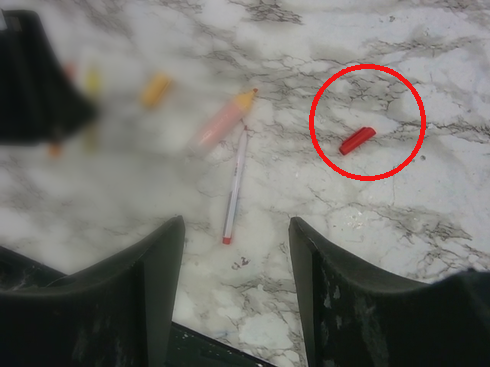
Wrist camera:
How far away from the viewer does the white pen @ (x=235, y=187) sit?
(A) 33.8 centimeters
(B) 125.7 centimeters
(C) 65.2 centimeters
(A)
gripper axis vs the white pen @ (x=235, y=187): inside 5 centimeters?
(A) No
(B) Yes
(A)
